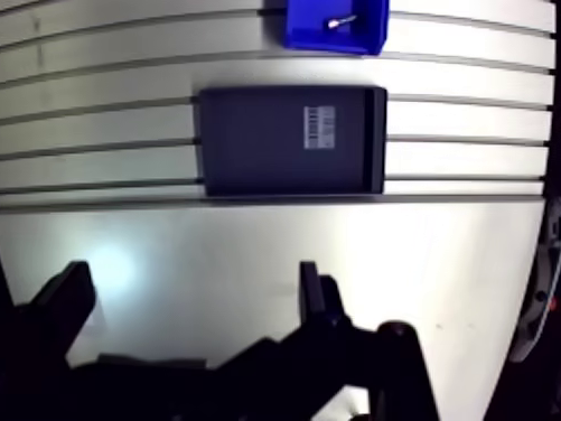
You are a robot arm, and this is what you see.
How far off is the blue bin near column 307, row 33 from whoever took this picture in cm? 45.0 cm.
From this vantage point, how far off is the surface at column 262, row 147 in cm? 50.1 cm.
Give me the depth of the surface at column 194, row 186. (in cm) 52.5 cm.
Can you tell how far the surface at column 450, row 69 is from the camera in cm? 47.3 cm.
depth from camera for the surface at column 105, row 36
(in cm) 45.6 cm.
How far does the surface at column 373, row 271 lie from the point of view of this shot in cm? 55.2 cm.
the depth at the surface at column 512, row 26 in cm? 45.7 cm.
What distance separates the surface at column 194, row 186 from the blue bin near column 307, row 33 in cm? 23.0 cm.
